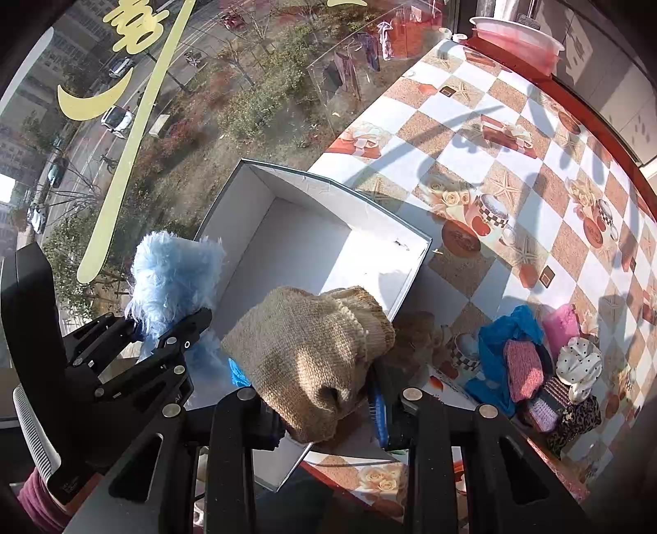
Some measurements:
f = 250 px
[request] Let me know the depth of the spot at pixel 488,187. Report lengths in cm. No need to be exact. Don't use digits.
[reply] twenty-seven centimetres
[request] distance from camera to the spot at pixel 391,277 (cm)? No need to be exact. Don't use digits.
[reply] twenty-eight centimetres
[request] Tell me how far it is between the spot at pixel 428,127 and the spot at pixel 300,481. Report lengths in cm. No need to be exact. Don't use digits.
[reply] fifty-four centimetres
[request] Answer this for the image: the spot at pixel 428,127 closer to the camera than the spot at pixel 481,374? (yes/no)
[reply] no
